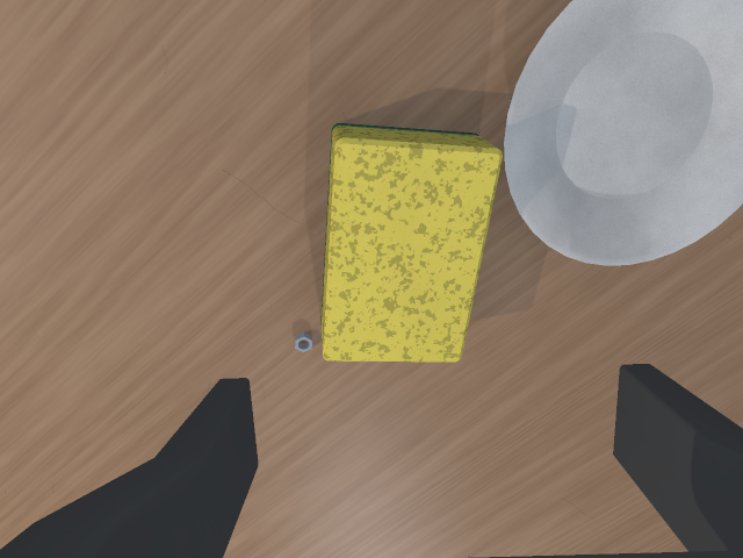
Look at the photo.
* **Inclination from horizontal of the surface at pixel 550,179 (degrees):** 29
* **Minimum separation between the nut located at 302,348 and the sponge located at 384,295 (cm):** 1
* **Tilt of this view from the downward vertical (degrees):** 28
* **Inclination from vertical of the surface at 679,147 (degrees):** 90
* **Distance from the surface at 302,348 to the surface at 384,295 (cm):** 7
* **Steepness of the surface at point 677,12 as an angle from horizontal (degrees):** 29
